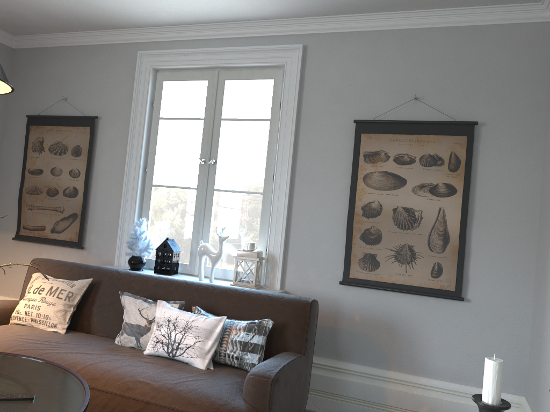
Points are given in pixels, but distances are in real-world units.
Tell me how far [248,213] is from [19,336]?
5.52ft

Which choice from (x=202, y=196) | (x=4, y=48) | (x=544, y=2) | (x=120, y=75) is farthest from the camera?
(x=4, y=48)

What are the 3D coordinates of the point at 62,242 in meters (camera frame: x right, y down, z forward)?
(-1.83, 0.34, 4.08)

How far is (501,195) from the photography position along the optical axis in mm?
2972

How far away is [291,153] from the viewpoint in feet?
11.2

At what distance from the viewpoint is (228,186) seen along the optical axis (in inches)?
145

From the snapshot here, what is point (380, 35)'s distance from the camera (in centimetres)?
331

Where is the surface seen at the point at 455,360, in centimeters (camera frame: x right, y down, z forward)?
(114, 99, 299)

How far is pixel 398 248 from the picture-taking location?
3.12 metres

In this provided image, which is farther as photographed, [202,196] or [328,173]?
[202,196]

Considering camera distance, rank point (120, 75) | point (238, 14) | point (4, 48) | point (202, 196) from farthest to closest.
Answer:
point (4, 48) > point (120, 75) > point (202, 196) > point (238, 14)

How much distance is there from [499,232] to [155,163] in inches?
103

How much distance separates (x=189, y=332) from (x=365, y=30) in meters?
2.33

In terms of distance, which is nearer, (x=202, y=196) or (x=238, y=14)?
(x=238, y=14)

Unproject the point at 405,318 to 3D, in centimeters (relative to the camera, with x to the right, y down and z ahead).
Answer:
(85, 76, 311)

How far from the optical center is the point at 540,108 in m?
2.93

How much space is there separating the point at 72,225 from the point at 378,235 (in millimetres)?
2573

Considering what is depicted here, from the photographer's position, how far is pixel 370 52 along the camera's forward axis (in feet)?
10.9

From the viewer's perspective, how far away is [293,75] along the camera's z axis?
3.49 meters

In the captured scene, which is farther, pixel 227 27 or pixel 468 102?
pixel 227 27

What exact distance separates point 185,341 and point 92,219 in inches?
74.6

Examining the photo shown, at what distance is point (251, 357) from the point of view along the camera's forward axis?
8.51 ft

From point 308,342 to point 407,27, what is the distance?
85.8 inches
